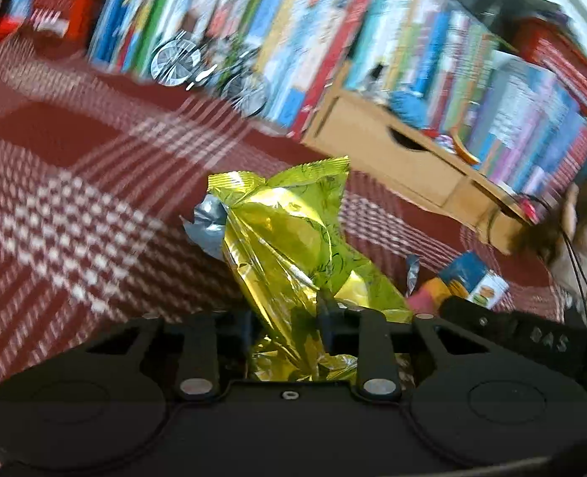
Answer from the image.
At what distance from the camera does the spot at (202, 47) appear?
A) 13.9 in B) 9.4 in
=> A) 13.9 in
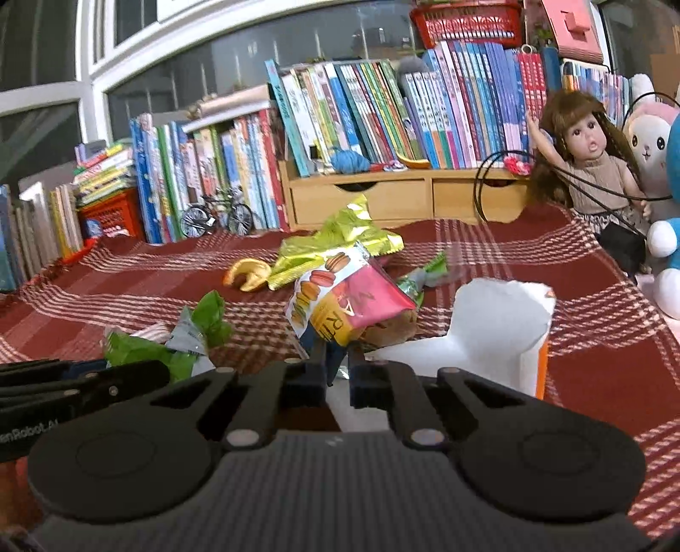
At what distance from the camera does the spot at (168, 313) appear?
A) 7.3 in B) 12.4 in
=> B) 12.4 in
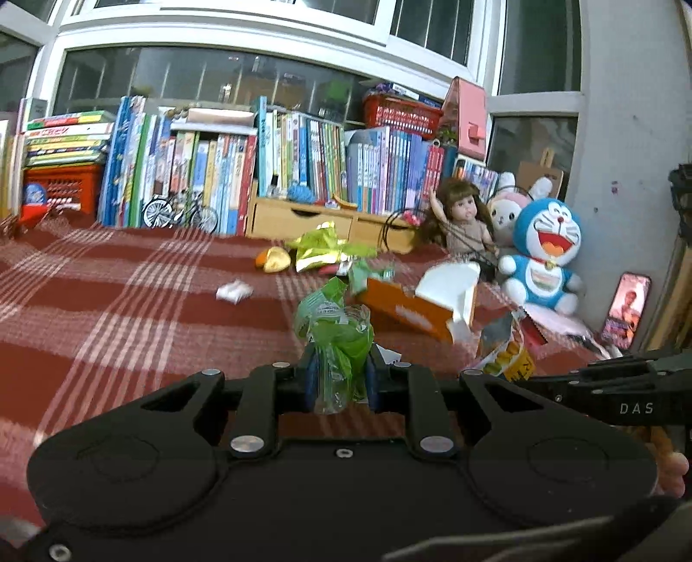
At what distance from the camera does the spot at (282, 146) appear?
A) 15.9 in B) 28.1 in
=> B) 28.1 in
